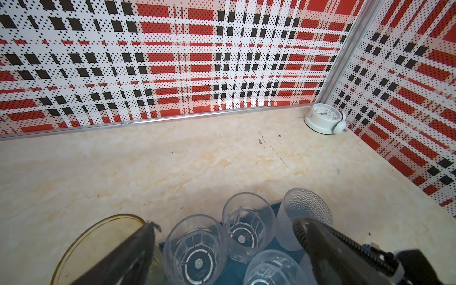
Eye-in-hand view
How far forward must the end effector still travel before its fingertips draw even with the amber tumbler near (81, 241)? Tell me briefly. About 3.9 cm along the axis.
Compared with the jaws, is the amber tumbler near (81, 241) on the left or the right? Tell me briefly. Left, judging by the image.
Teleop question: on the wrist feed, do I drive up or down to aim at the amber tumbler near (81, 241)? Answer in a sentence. I'd say down.
